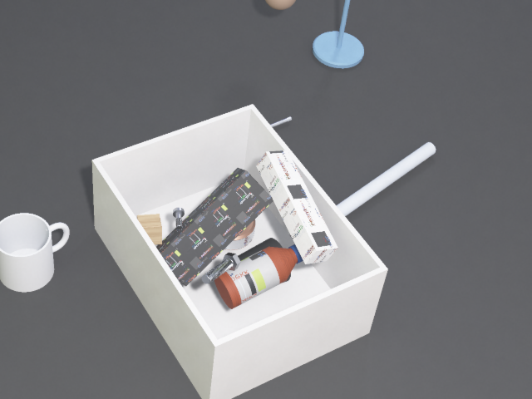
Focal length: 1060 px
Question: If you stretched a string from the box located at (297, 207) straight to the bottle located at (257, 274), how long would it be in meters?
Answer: 0.12 m.

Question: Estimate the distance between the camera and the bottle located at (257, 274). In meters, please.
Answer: 1.64 m.

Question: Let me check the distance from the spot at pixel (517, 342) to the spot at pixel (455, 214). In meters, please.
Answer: 0.28 m.

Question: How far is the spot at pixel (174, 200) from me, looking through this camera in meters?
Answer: 1.87 m.

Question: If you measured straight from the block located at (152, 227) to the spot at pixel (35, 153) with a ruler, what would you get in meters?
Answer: 0.34 m.

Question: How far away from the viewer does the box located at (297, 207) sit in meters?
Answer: 1.65 m.

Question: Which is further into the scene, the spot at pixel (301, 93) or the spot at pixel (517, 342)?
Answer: The spot at pixel (301, 93).

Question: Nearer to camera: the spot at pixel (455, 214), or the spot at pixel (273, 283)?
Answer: The spot at pixel (273, 283).

